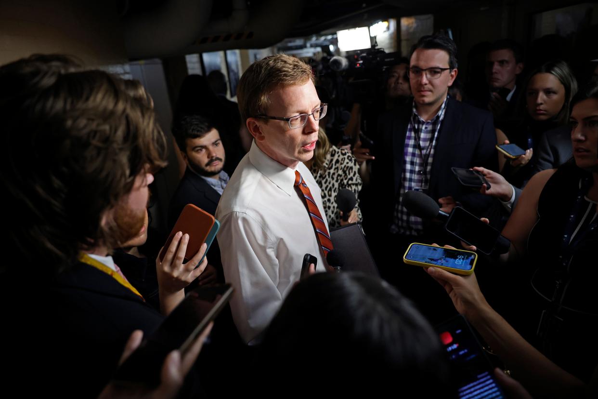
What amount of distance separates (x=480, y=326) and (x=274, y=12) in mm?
4686

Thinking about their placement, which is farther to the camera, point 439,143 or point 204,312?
point 439,143

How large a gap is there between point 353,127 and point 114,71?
2.10 metres

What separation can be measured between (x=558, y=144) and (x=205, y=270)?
229 cm

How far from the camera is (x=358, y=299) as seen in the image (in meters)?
0.53

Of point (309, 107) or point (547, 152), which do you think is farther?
point (547, 152)

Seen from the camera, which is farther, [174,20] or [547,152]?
[174,20]

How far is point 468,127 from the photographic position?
229cm

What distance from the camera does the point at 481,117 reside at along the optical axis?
2.31 meters

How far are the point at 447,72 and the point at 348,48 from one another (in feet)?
3.53

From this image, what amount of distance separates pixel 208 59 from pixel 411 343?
274 inches

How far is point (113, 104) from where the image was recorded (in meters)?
0.76

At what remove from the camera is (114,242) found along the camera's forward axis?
2.87ft

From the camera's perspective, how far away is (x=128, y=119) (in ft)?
2.59

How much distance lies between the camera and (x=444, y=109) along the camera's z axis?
7.76ft

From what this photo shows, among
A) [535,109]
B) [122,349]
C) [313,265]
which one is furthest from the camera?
[535,109]

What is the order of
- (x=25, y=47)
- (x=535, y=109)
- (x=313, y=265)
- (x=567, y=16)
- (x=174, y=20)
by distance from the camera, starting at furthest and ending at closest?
(x=567, y=16) → (x=174, y=20) → (x=535, y=109) → (x=25, y=47) → (x=313, y=265)

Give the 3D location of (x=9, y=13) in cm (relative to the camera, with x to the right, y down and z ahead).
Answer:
(-156, -100, 193)

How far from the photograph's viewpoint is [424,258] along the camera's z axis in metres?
1.33

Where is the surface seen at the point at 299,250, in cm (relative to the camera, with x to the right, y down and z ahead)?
(0, 21, 143)

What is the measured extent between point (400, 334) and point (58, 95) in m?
0.76

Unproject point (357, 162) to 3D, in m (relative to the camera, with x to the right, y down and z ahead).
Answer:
(0.48, -0.30, 2.88)

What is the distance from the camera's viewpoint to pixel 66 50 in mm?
2377
